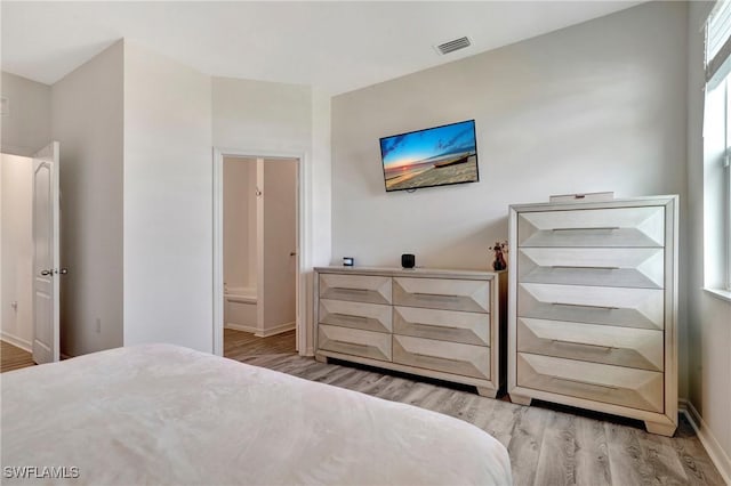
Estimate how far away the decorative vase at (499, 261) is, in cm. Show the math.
Opposite edges: (498, 249), (500, 271)
Physical size ≈ 17.2 cm
Apparent size = √((500 - 498)² + (271 - 249)²) = 22 px
Focal length ≈ 360 px
Depth = focal length · physical size / apparent size = 360 · 17.2 / 22 = 281.5 cm
